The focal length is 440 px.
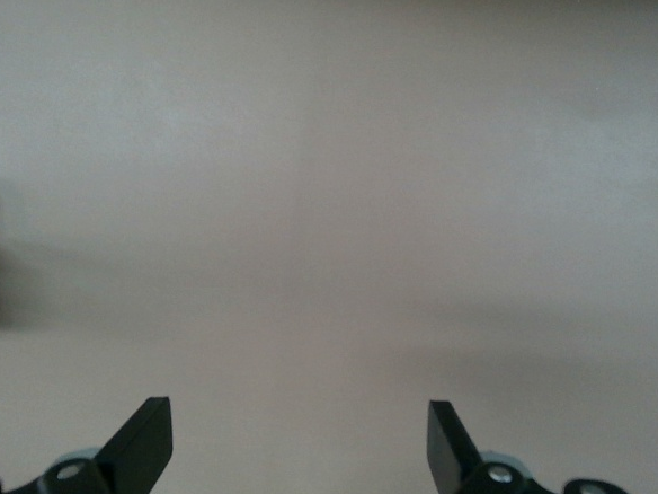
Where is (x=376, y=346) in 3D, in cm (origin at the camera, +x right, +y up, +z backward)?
(6.4, -13.4, -58.3)

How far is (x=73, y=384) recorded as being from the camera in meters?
0.600

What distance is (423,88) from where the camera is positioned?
539mm

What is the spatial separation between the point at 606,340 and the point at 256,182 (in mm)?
509

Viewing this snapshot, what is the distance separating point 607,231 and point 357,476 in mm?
473

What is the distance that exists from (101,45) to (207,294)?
33.8cm

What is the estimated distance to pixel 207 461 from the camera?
611 mm

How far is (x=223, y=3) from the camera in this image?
0.532 meters

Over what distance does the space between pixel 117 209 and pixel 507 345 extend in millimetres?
546

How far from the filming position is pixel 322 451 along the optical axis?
605mm

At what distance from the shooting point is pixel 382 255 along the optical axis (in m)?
0.567

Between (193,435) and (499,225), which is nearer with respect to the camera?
(499,225)

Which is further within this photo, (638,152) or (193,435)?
(193,435)

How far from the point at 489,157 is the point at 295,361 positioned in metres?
0.367

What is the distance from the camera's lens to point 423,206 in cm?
55.8

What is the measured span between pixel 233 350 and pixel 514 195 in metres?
0.420

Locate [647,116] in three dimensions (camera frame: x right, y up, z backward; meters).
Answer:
(0.397, 0.163, -0.537)

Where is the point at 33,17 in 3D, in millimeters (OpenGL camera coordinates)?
(-365, 283, -540)

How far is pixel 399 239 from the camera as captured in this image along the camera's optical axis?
564 millimetres

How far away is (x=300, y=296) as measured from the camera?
57.7 centimetres

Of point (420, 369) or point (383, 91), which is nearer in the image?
point (383, 91)
